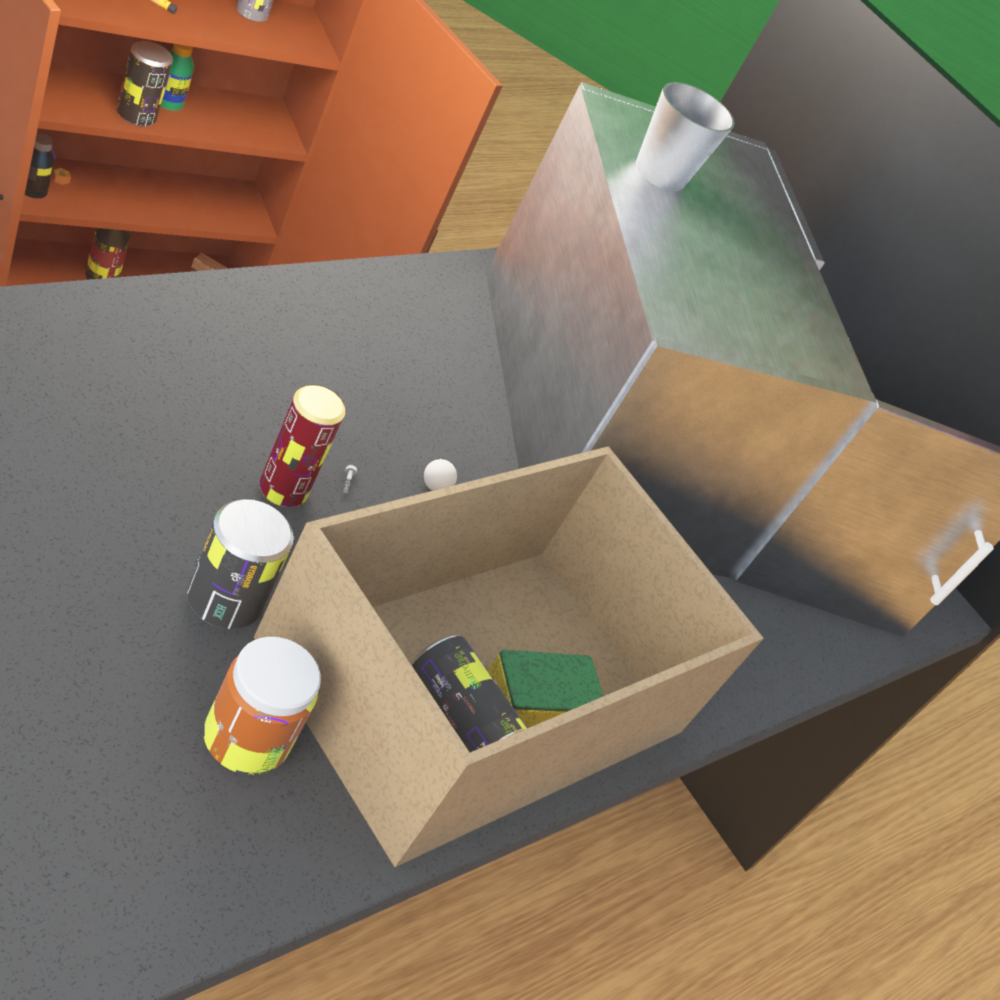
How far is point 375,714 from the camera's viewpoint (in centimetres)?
116.1

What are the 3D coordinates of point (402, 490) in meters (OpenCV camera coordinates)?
(-0.108, -0.011, 1.509)

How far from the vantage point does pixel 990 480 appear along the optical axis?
149.8cm

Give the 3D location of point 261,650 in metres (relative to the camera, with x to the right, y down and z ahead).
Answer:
(-0.202, 0.127, 1.150)

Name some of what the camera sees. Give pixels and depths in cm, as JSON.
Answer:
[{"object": "jar", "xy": [262, 705], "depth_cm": 112.0}]

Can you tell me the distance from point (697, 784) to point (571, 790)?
0.973 metres

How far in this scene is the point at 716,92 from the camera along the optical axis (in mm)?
3813

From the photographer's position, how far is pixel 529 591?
58.17 inches

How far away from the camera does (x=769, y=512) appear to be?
1.551m

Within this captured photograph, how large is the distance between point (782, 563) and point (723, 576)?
0.237 ft

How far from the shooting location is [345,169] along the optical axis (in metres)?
2.307

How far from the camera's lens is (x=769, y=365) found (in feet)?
4.602

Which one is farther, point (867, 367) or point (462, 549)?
point (867, 367)

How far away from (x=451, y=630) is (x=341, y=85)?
1.218m

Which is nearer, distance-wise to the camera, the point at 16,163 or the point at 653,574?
the point at 653,574

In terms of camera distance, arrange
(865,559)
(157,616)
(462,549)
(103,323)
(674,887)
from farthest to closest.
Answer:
(674,887), (865,559), (103,323), (462,549), (157,616)

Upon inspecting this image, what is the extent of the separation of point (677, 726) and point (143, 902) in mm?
573

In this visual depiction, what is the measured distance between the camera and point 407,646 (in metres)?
1.357
